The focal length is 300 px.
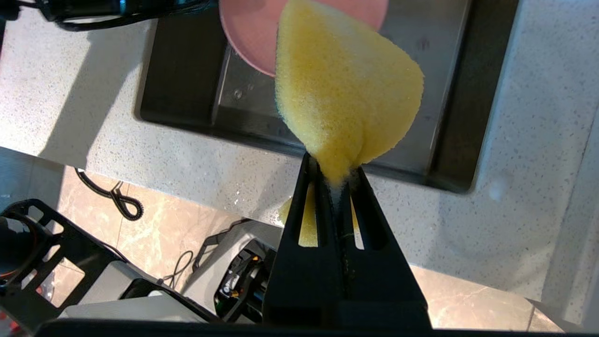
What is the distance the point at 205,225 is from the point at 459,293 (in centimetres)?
111.8

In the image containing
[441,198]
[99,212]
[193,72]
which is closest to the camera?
[441,198]

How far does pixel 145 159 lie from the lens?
0.466 m

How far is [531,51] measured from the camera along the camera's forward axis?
350 millimetres

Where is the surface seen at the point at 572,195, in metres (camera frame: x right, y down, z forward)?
(0.318, 0.034, 0.349)

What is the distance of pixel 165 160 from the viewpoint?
457mm

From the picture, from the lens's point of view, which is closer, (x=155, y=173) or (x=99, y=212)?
(x=155, y=173)

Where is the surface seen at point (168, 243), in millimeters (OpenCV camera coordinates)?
(-630, 371, 1471)

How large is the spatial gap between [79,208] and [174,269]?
0.685m

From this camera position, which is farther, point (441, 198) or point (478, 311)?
point (478, 311)

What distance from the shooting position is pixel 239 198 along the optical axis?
17.05 inches

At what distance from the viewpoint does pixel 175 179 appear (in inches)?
17.94

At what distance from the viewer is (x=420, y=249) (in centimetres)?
39.1

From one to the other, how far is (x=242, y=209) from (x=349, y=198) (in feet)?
1.146

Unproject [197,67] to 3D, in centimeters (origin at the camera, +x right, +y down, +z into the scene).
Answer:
(-18.9, -18.6, 57.1)

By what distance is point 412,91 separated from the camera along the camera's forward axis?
0.110 m

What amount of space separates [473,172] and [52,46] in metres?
0.670

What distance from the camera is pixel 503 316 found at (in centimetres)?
113.9

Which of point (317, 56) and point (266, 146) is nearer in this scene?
point (317, 56)

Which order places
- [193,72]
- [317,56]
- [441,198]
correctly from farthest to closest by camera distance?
[193,72] > [441,198] > [317,56]

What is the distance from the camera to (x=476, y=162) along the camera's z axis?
376mm

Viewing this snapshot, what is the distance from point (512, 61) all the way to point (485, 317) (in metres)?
1.162

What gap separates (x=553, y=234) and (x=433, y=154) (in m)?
0.225
